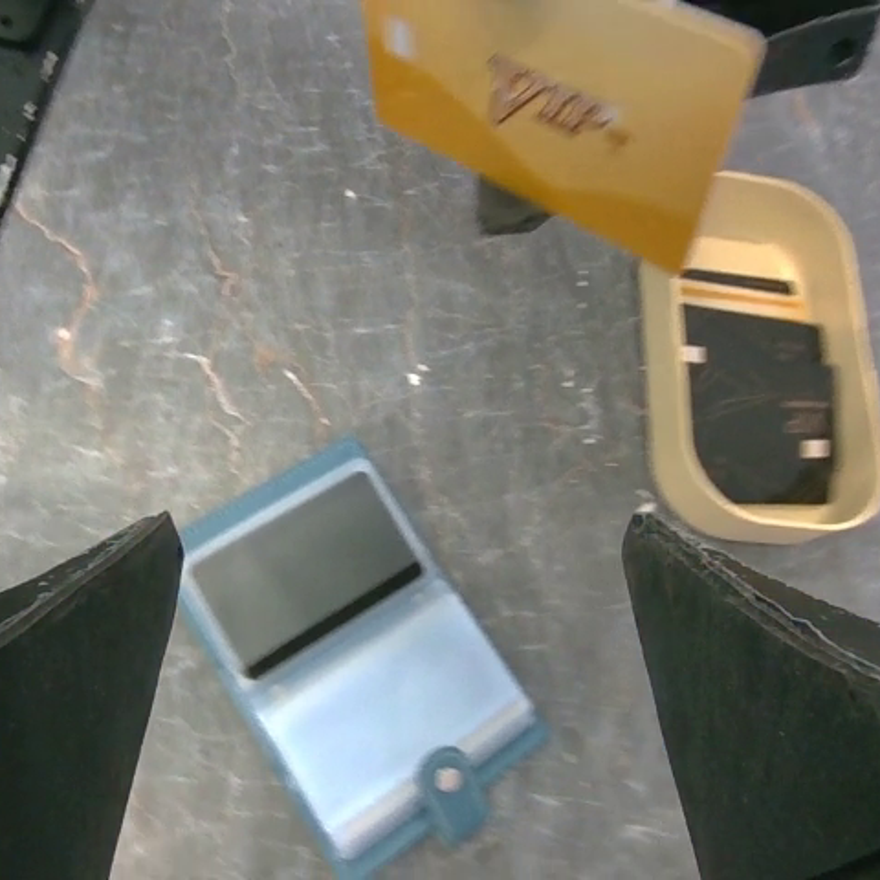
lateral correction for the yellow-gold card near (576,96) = Right
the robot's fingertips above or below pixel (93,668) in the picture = Above
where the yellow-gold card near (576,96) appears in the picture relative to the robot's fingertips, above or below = Above
